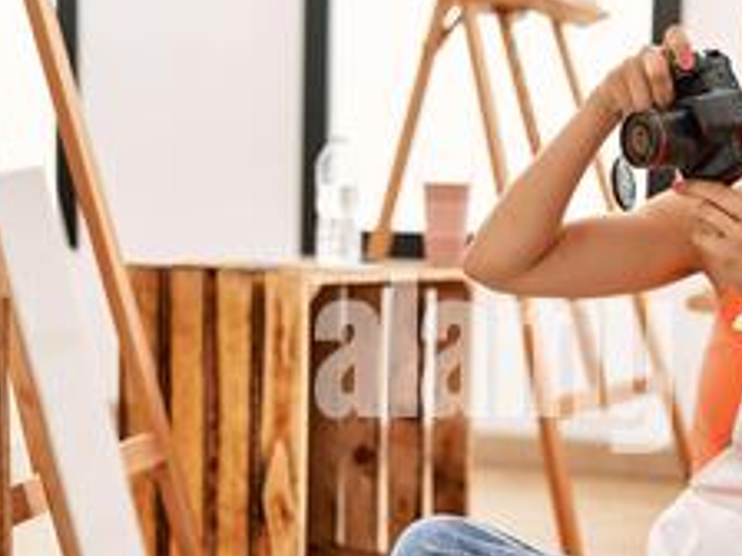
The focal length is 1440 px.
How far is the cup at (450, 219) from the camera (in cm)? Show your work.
Edge pixels: (446, 182), (446, 266)
True size ≈ 12.7 cm
Size in pixels = 266 − 182 = 84 px
Distance = focal length × true size ÷ size in pixels = 1440 × 12.7 ÷ 84 = 217.7 cm
